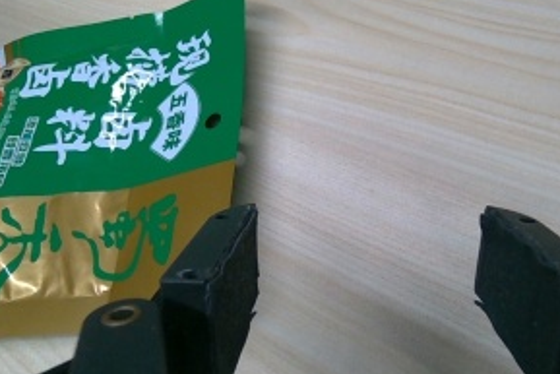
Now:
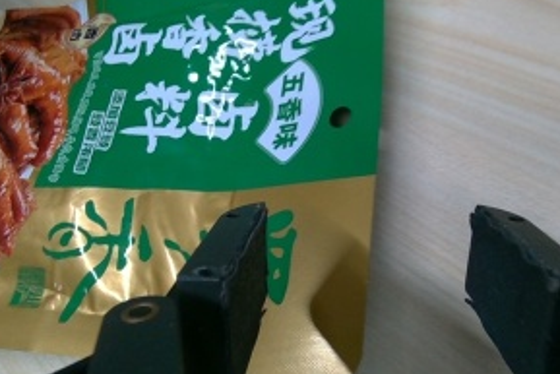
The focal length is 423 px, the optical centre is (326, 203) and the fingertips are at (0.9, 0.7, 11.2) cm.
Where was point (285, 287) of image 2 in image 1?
[168, 253]
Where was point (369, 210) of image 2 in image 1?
[229, 184]
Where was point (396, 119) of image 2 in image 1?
[261, 120]
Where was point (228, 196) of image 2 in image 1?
[127, 192]
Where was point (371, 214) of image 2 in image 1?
[230, 187]
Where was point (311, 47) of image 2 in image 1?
[192, 72]
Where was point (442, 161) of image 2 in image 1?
[296, 148]
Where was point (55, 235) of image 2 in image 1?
out of view
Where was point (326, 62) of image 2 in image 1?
[204, 83]
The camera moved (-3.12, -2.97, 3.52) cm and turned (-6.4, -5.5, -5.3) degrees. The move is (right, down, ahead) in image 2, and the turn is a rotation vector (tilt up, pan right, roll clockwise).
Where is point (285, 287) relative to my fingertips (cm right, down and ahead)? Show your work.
In image 1: (168, 253)
Lens distortion: small
With the camera's turn undone = (168, 253) rotated by (6.4, 5.5, 5.3) degrees = (212, 192)
Parallax in y = 192 − 287 = -95 px
Pixels from centre = 192 − 203 = -11 px
Depth = (focal length × move down − pixels from centre × move ahead) ÷ parallax = (423 × (-2.97) − (-11) × 3.52) ÷ (-95) = (-1256.31 − (-38.72)) ÷ (-95) = -1217.59 ÷ (-95) = 12.8 cm
Right of the camera = (x − centre x) × depth ÷ focal length = (285 − 326) × 12.8 ÷ 423 = -1.2 cm
Down from the camera = (y − centre y) × depth ÷ focal length = (287 − 203) × 12.8 ÷ 423 = 2.5 cm
Offset = (right, down, depth) − fingertips = (-1.2, 2.5, 12.8) − (0.9, 0.7, 11.2) = (-2.1, 1.8, 1.6) cm
If I closed now, would that point be between the fingertips? no
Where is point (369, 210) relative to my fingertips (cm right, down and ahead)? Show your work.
In image 1: (229, 184)
Lens distortion: small
With the camera's turn undone = (229, 184) rotated by (6.4, 5.5, 5.3) degrees = (274, 130)
Parallax in x = 274 − 369 = -95 px
Pixels from centre = 274 − 326 = -52 px
Depth = (focal length × move right − pixels from centre × move ahead) ÷ parallax = (423 × (-3.12) − (-52) × 3.52) ÷ (-95) = (-1319.76 − (-183.04)) ÷ (-95) = -1136.72 ÷ (-95) = 12.0 cm
Right of the camera = (x − centre x) × depth ÷ focal length = (369 − 326) × 12.0 ÷ 423 = 1.2 cm
Down from the camera = (y − centre y) × depth ÷ focal length = (210 − 203) × 12.0 ÷ 423 = 0.2 cm
Offset = (right, down, depth) − fingertips = (1.2, 0.2, 12.0) − (0.9, 0.7, 11.2) = (0.3, -0.5, 0.8) cm
If I closed now, would that point be between the fingertips? maybe
